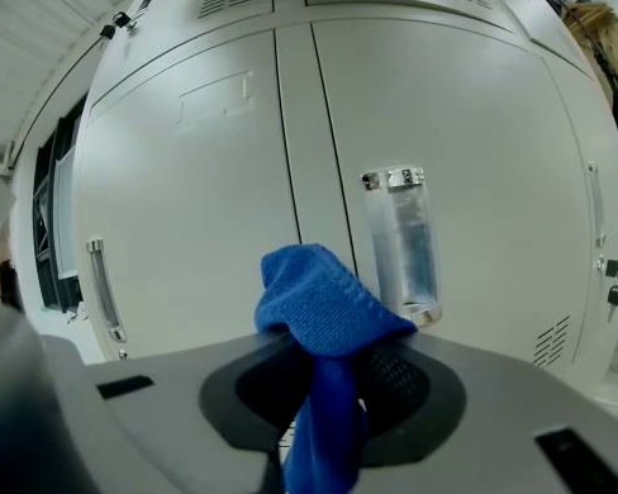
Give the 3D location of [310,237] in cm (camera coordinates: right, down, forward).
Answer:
(0.1, -0.6, 12.1)

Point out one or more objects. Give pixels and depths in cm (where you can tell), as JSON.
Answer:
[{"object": "blue cloth", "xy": [321, 332], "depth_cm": 8.2}, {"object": "clear door handle", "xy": [402, 246]}]

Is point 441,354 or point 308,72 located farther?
point 308,72

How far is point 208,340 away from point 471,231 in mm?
216

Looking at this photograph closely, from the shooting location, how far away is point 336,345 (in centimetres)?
7.9

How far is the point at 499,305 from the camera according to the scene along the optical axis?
0.109 m

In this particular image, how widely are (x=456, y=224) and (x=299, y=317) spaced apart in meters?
0.117

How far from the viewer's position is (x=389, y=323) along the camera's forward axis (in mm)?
80

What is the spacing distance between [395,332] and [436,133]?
13.1cm

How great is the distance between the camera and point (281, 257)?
0.383 feet

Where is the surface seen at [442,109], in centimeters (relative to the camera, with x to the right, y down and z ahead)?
(9.5, -10.1, 9.9)

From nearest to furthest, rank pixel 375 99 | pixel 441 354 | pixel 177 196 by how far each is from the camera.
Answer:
1. pixel 441 354
2. pixel 375 99
3. pixel 177 196

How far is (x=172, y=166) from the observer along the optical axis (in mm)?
128

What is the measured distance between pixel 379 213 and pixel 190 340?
0.581ft

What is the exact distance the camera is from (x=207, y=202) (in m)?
0.127

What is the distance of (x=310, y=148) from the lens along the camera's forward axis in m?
0.115

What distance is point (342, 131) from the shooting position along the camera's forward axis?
4.37 inches

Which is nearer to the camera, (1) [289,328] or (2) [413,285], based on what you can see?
(1) [289,328]
